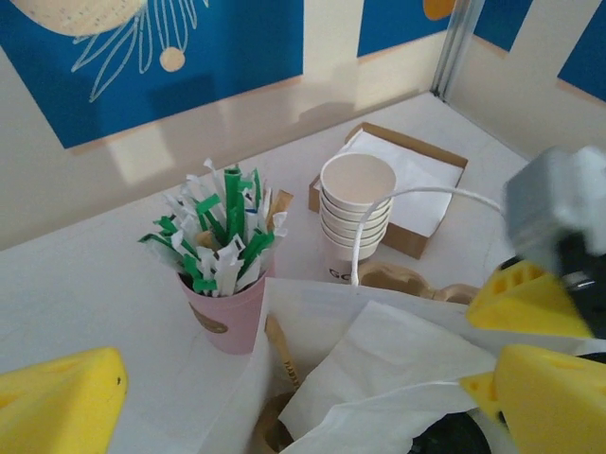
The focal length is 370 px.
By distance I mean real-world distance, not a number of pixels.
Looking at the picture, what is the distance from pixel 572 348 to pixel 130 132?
2.009ft

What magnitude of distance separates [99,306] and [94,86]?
1.020ft

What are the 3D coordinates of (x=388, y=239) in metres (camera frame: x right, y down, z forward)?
(0.135, 0.021, 0.590)

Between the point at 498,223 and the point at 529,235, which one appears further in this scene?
the point at 498,223

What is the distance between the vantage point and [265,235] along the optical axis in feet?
1.14

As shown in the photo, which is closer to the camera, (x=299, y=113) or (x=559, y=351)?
(x=559, y=351)

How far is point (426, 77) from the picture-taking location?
894 millimetres

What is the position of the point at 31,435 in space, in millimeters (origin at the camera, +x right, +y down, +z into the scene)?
(-48, 37, 65)

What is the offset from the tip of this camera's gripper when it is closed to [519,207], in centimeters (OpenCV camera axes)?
(8.1, -4.2, 4.8)

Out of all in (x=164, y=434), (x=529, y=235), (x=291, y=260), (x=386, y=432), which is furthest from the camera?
(x=291, y=260)

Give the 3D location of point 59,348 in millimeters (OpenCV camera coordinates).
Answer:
(-325, 163, 490)

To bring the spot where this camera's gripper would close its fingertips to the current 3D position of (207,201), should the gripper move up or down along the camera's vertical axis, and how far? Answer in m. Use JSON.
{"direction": "up", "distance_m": 0.058}

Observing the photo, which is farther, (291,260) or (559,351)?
(291,260)

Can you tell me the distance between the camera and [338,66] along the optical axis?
726 mm

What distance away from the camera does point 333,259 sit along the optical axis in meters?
0.51

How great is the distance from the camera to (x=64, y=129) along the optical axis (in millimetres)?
532

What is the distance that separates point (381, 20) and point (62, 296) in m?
0.72

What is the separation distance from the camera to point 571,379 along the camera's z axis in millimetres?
71

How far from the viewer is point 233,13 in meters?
0.55

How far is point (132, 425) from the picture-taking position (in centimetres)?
43.5

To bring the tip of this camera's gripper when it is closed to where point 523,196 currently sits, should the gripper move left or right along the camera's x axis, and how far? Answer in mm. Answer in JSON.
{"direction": "right", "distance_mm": 83}

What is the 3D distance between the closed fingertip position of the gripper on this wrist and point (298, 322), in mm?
201

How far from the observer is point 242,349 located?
477 mm

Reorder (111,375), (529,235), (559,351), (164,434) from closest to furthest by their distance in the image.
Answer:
(111,375) → (529,235) → (559,351) → (164,434)

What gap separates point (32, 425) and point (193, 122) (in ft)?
2.06

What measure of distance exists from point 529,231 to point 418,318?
0.14m

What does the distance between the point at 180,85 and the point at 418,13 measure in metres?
0.50
